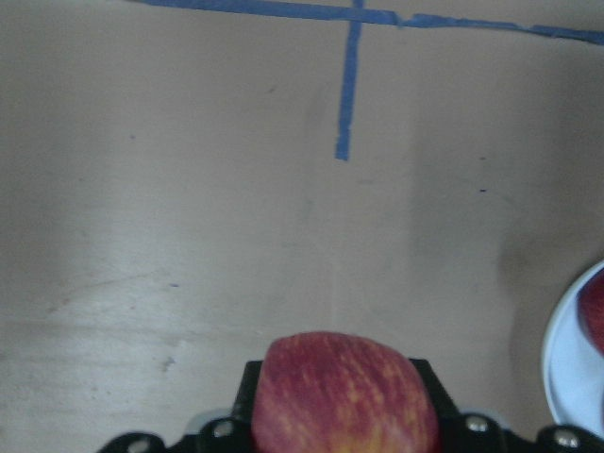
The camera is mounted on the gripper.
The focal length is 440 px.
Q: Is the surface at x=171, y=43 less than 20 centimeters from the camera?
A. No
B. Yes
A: A
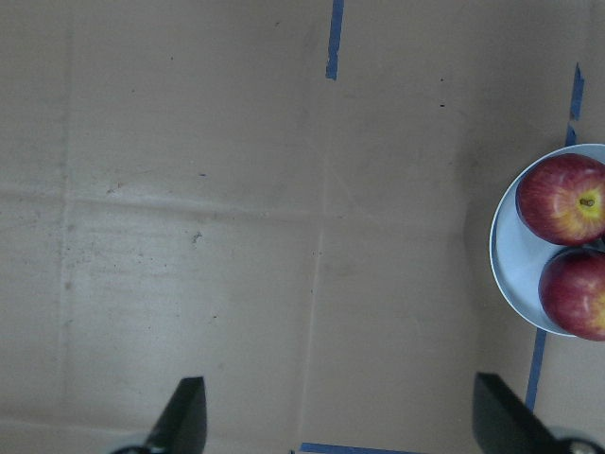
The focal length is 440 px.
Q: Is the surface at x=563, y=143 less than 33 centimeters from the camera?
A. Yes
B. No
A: B
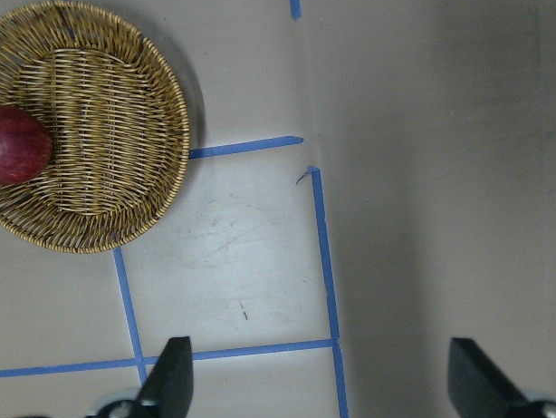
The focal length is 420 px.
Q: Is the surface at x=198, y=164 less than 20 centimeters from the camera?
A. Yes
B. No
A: B
